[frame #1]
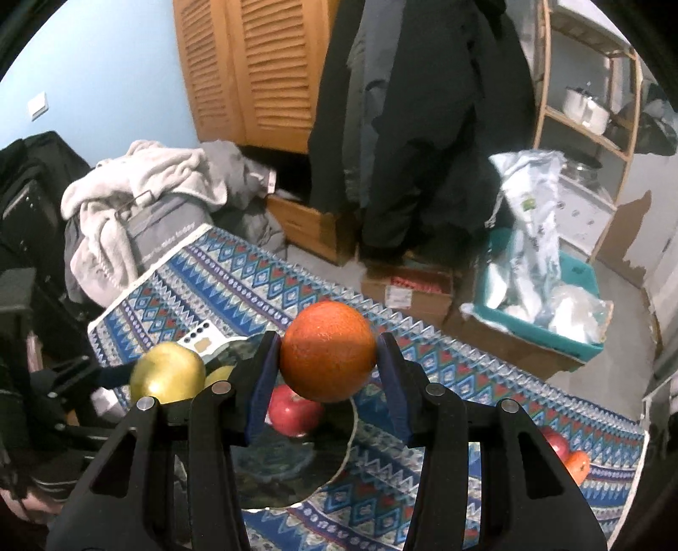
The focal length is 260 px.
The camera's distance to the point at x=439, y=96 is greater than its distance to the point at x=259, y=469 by 4 inches.
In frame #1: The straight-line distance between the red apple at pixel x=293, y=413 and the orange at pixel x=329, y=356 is 8 inches.
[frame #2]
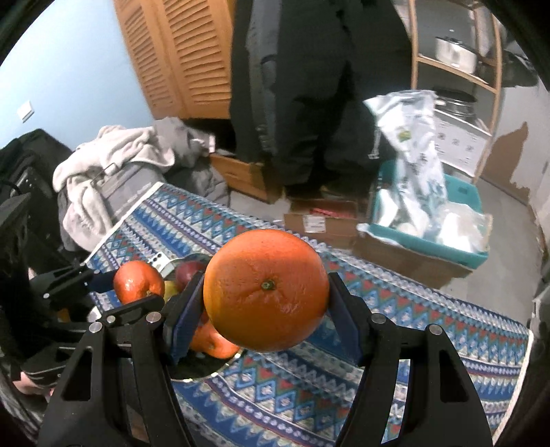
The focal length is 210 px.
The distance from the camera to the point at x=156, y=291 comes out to 6 inches.
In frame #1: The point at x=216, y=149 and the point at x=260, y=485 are 35 inches apart.
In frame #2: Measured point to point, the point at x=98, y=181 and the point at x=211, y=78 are 22 inches apart.
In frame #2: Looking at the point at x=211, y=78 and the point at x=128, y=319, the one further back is the point at x=211, y=78.
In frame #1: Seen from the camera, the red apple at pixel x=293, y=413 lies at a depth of 10 inches.
